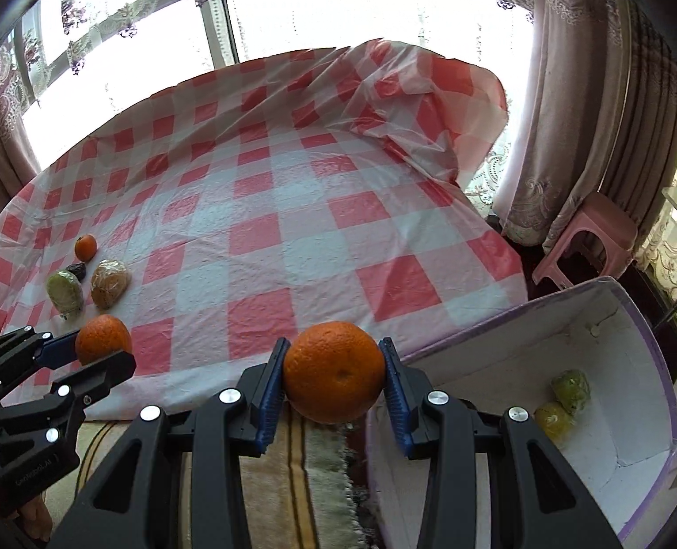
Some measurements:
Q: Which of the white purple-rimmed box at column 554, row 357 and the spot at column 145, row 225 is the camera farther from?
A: That's the spot at column 145, row 225.
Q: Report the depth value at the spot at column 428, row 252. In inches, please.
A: Looks like 9.4 inches.
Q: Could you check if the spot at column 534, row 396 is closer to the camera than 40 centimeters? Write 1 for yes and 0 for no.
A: 1
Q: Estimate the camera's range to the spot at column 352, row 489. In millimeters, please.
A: About 143 millimeters.
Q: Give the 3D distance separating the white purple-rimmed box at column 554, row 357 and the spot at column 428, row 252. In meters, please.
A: Approximately 0.238 meters.
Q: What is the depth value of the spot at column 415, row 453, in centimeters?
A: Maybe 6.3 centimeters.
